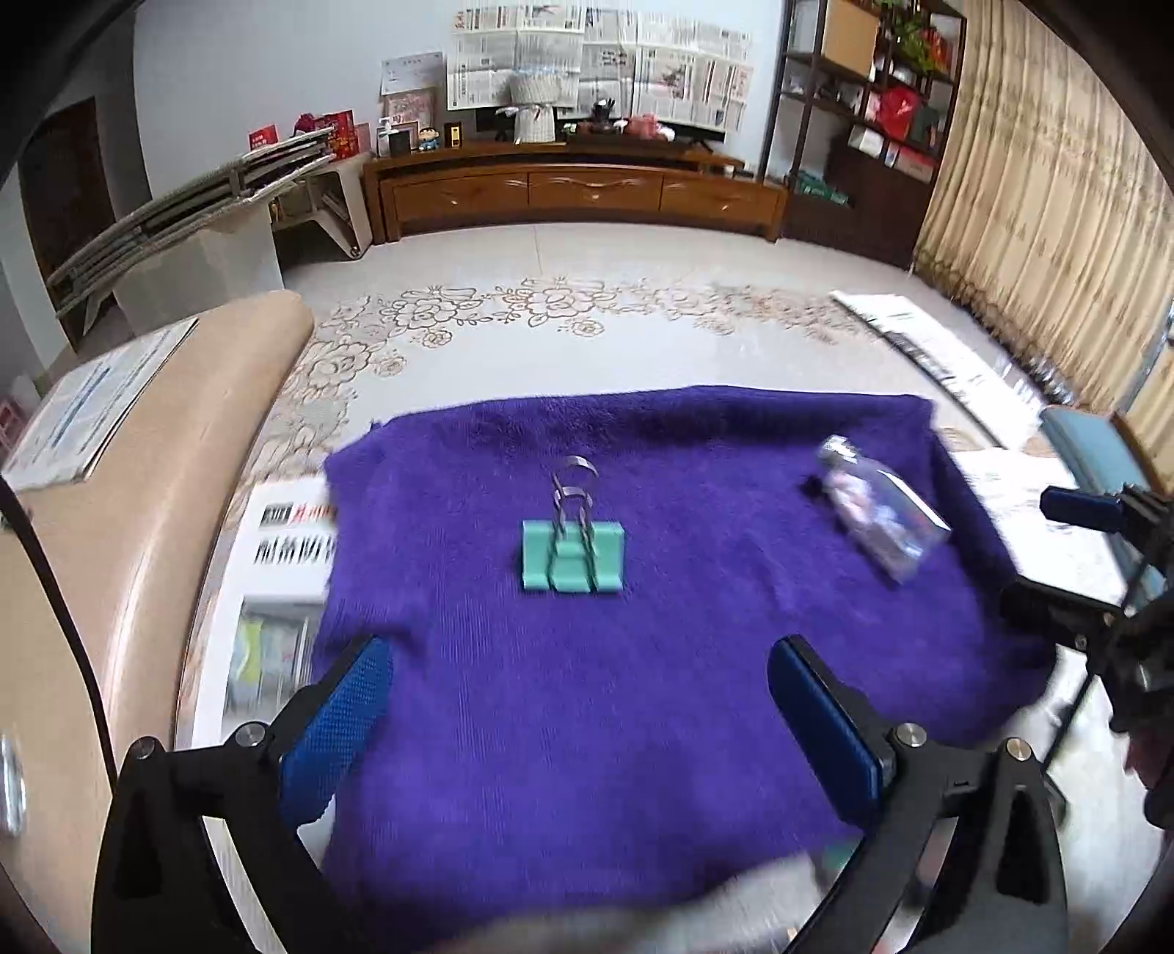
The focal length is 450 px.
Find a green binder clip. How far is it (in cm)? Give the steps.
Location: (569, 558)
Endpoints: (522, 533), (623, 533)
Size in the image = 623 − 522 = 101 px
Physical size ≈ 4.1 cm
Depth = focal length × physical size ÷ size in the image = 450 × 4.1 ÷ 101 = 18.3 cm
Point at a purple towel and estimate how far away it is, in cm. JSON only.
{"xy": [560, 750], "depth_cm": 15.0}
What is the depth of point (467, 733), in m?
0.150
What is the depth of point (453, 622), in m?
0.177
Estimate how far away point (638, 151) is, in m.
1.394
